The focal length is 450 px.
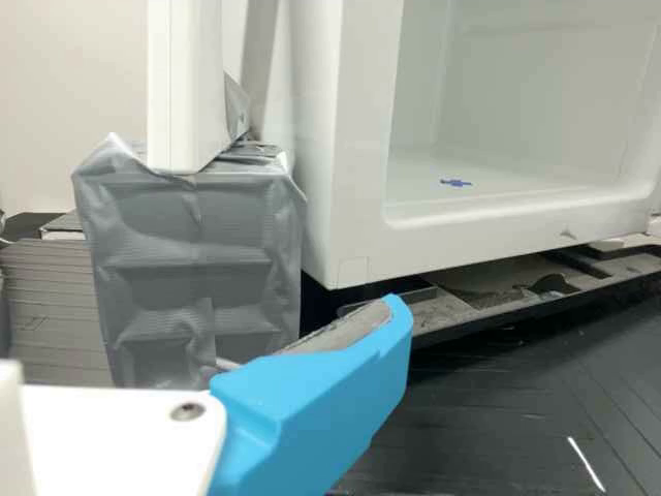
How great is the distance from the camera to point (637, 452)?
19.6 centimetres

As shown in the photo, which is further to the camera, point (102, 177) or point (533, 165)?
point (533, 165)

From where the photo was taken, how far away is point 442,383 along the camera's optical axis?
0.235m

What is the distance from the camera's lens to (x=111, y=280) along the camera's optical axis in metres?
0.193

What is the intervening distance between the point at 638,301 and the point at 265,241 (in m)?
0.292

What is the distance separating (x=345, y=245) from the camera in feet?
0.784

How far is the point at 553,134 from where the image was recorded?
447mm

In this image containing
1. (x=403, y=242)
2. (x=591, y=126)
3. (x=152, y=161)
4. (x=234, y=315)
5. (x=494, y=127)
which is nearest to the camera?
(x=152, y=161)

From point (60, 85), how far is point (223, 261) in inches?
25.75

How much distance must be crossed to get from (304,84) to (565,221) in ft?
0.705

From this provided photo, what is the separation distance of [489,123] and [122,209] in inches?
17.40

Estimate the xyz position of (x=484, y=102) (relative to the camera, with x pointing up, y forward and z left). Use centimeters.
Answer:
(16.6, 51.7, -17.1)

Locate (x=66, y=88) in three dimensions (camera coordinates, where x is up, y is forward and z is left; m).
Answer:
(0.240, 0.685, 0.403)

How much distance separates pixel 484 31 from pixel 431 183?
0.254 m

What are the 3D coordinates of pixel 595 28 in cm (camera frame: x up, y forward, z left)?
(19.4, 40.2, -23.0)

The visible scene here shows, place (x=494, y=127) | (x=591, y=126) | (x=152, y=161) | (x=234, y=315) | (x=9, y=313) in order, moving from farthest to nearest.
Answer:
(x=494, y=127) → (x=591, y=126) → (x=9, y=313) → (x=234, y=315) → (x=152, y=161)

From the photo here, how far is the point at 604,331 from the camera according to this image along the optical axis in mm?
291

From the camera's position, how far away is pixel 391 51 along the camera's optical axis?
0.714ft

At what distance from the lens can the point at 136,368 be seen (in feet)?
0.687

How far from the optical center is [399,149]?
1.824 ft

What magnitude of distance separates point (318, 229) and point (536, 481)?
147 millimetres

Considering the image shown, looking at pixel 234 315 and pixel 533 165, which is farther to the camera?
pixel 533 165

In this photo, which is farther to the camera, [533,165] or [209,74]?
[533,165]
